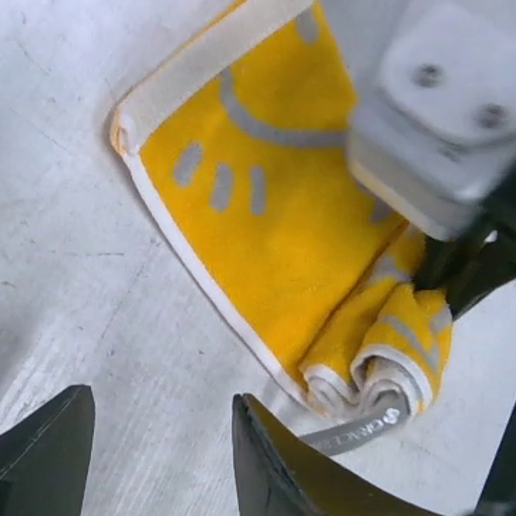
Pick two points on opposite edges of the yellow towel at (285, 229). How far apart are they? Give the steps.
Physical size ≈ 18.0 cm
Opposite edges: (198, 35), (366, 410)
Size in pixels = sqrt((366 - 198)^2 + (410 - 35)^2) = 411 px
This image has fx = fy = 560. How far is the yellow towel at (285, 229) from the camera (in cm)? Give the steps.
Depth = focal length * physical size / size in pixels = 560 * 18.0 / 411 = 24.5 cm
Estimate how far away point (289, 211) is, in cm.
26.3
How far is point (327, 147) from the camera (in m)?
0.267
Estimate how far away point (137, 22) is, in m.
0.221
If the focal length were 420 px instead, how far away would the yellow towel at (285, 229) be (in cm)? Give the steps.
Depth = focal length * physical size / size in pixels = 420 * 18.0 / 411 = 18.4 cm
